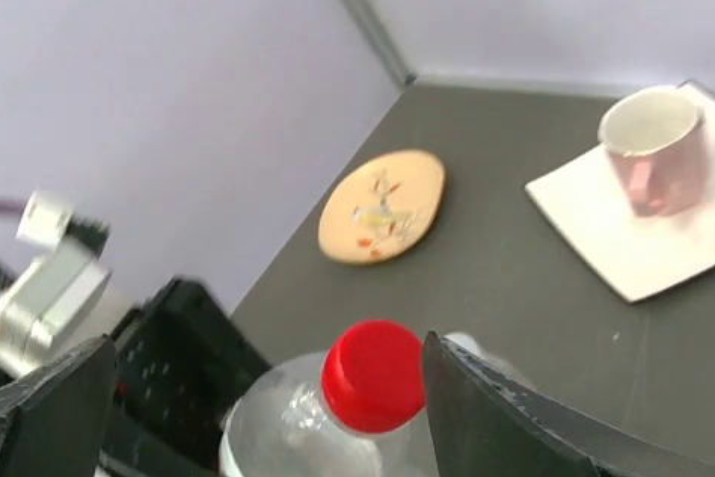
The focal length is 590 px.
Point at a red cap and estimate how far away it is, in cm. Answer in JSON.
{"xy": [376, 375], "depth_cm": 16.5}
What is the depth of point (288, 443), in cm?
22.6
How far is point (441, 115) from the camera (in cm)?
91.8
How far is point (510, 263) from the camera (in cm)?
69.1
